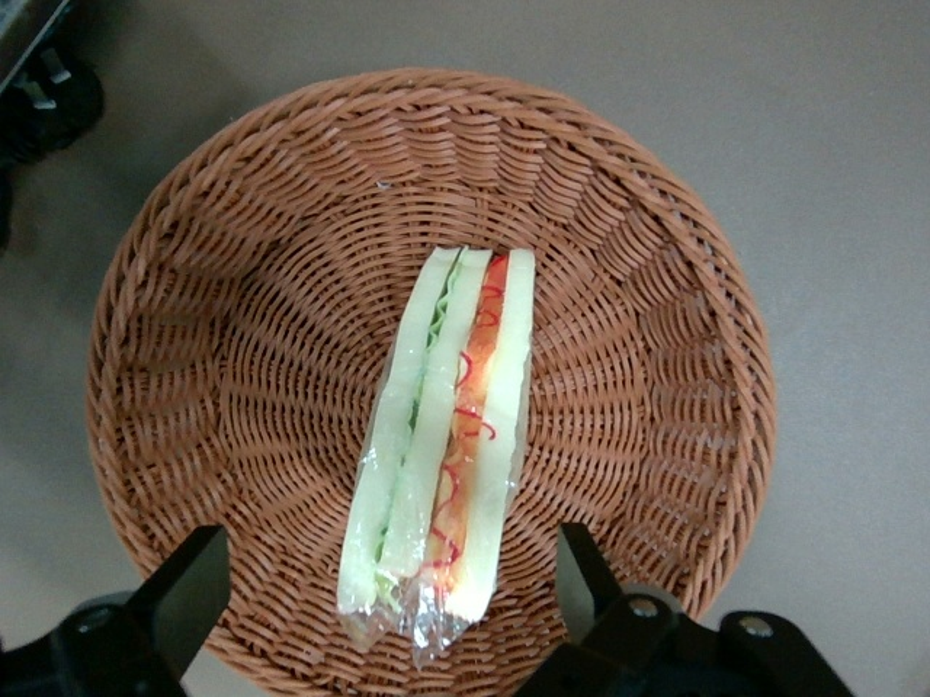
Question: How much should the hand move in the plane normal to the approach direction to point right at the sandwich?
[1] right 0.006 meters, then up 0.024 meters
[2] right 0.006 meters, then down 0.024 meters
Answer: [1]

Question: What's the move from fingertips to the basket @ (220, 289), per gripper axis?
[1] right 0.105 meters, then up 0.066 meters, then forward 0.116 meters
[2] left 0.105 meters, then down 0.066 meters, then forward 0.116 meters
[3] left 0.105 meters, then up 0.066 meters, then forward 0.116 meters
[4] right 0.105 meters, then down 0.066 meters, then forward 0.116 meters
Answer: [3]

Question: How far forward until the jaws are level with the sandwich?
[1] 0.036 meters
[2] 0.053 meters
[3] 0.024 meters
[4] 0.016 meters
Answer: [1]

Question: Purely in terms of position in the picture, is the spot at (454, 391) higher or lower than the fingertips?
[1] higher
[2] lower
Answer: [1]

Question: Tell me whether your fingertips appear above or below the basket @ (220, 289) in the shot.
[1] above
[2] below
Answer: [2]

